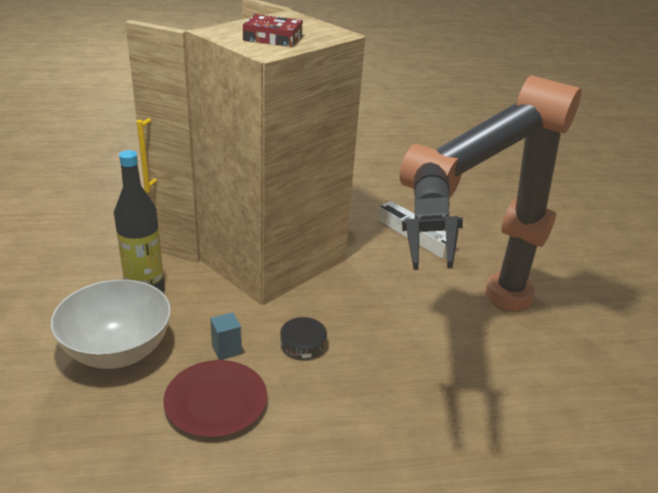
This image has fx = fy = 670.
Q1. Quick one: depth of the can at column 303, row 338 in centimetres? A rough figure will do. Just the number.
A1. 118

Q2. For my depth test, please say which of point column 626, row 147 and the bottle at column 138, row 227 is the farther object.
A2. point column 626, row 147

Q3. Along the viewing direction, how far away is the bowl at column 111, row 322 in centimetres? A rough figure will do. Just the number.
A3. 122

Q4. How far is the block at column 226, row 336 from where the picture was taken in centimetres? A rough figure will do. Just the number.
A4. 115

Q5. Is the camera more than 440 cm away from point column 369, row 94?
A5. No.

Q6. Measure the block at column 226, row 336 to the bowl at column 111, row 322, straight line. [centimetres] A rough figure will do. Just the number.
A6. 23

